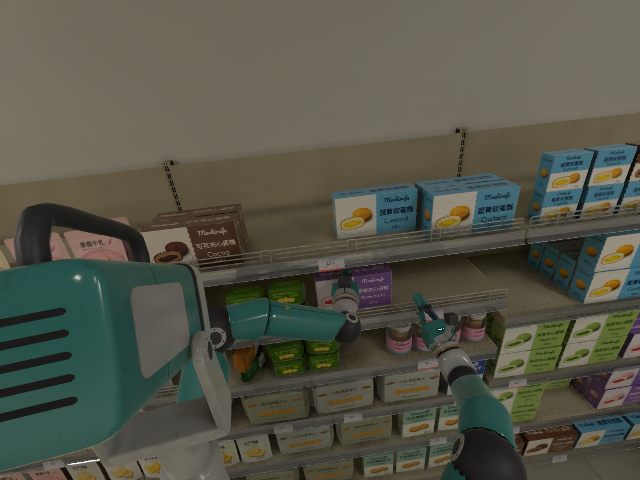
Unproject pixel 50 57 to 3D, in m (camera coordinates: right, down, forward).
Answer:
(-0.796, -0.539, 0.889)

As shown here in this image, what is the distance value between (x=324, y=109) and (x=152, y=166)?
63.2cm

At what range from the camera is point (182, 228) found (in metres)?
0.75

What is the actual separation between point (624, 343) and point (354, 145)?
126.2 centimetres

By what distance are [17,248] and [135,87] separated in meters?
1.02

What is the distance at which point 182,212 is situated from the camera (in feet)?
2.77

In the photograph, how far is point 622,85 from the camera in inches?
42.99

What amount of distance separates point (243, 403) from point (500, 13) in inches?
62.17

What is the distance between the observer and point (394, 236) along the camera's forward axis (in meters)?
0.87

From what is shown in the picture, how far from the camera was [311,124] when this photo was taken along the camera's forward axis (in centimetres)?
104.5

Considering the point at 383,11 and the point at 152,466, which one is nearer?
the point at 383,11

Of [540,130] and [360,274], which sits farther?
[540,130]

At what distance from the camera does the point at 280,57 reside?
94.7 centimetres

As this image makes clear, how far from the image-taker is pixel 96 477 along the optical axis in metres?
1.18

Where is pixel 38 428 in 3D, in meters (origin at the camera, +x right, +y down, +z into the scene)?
(-0.124, 0.083, 0.132)

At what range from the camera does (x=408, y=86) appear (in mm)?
1022

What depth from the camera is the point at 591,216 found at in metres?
0.85

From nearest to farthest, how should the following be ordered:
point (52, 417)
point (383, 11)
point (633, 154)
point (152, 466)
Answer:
point (52, 417) → point (633, 154) → point (383, 11) → point (152, 466)

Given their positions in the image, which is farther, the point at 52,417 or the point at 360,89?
the point at 360,89

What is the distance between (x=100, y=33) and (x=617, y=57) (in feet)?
5.53

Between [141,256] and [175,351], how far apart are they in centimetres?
10.9

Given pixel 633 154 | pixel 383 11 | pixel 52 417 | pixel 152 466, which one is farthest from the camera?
pixel 152 466

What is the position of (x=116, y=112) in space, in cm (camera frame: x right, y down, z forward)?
(-65.6, -41.1, 96.9)
